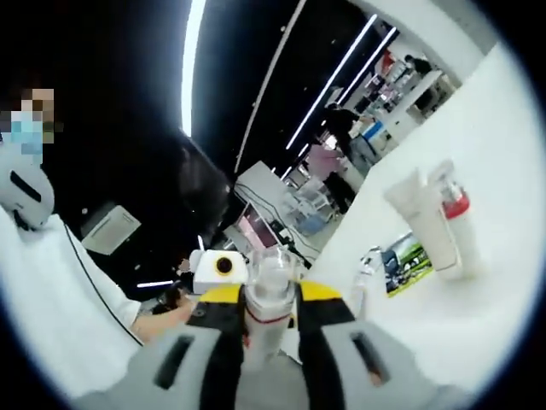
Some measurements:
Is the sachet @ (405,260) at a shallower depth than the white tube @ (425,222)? no
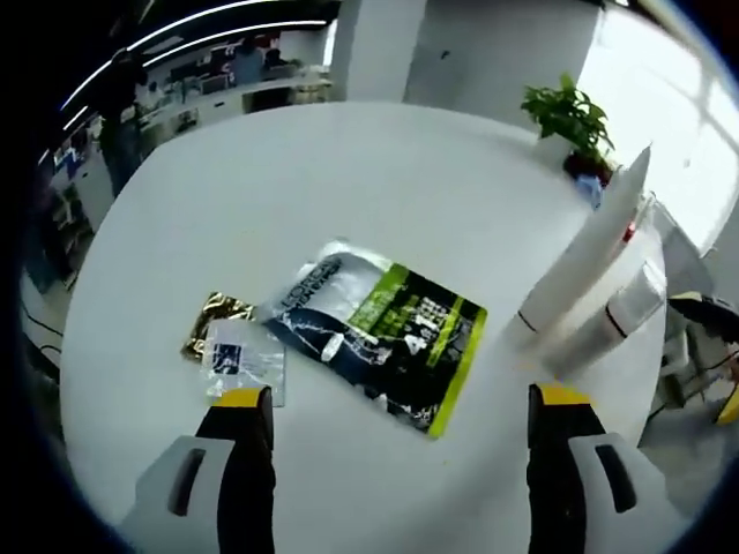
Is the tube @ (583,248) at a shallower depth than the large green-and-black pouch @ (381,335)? yes
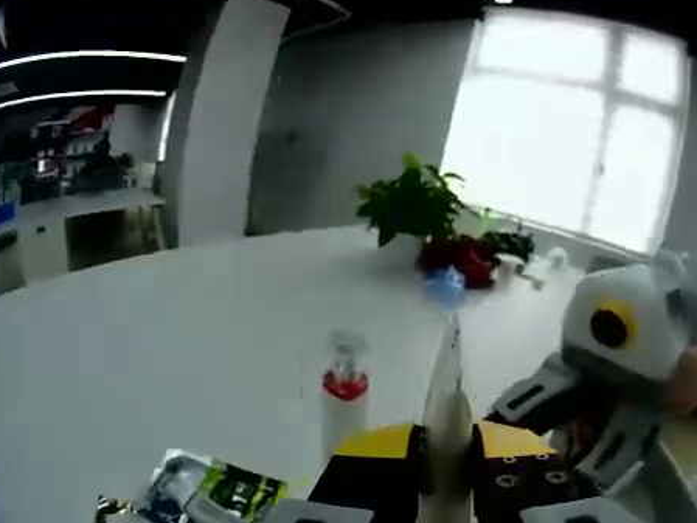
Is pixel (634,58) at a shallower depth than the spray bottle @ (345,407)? no
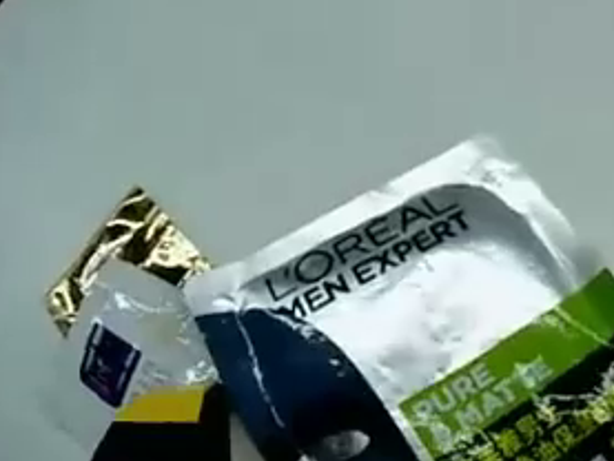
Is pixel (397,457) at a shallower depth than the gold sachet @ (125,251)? yes
